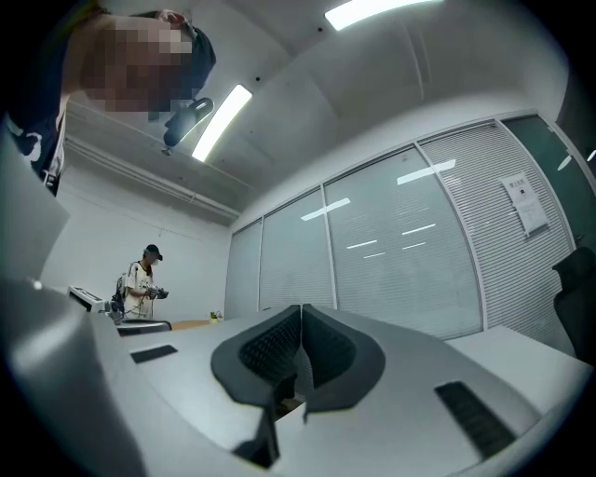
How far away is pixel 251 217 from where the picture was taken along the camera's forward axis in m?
2.495

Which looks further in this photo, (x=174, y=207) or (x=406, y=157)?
(x=174, y=207)

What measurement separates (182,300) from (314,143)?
343.9cm

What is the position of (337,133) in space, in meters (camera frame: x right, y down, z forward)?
(0.524, -1.459, 1.701)

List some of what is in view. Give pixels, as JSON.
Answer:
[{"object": "person", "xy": [142, 279]}]

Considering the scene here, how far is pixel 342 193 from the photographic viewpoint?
140.9 cm

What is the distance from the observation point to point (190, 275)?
215.1 cm

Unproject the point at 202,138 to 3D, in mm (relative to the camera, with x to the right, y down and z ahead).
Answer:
(-1211, -1220, 1326)

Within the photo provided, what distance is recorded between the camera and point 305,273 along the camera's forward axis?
4.644 feet

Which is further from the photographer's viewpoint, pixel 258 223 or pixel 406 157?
pixel 258 223

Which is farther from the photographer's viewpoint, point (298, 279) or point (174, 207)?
point (174, 207)

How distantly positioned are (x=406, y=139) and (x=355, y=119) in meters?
0.872

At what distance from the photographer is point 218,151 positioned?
2.358 meters

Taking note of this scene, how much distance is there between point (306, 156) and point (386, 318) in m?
2.198

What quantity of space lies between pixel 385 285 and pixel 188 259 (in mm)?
3008

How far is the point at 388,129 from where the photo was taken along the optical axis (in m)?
1.208

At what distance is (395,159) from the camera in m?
1.105

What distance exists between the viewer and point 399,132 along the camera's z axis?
111.3 centimetres
